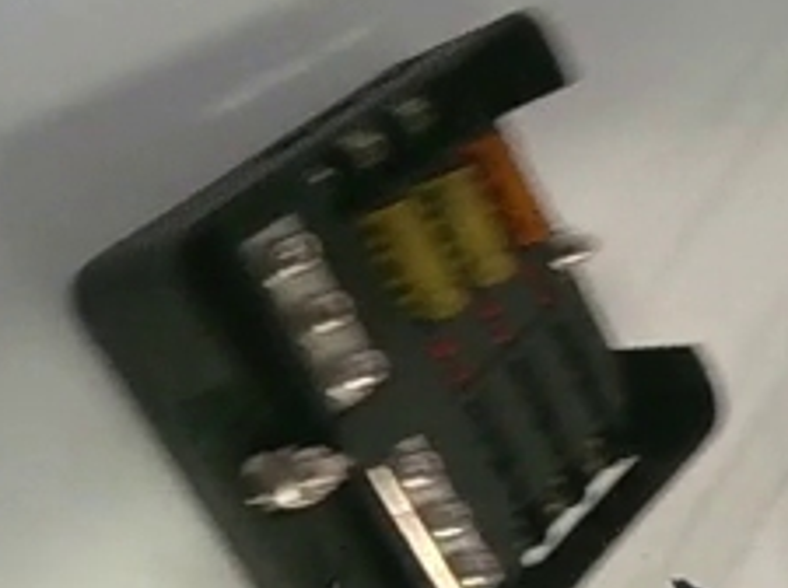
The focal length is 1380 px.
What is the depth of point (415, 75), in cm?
21.8
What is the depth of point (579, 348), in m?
0.245
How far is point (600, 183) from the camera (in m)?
0.288
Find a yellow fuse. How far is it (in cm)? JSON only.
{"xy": [404, 239], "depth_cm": 21.1}
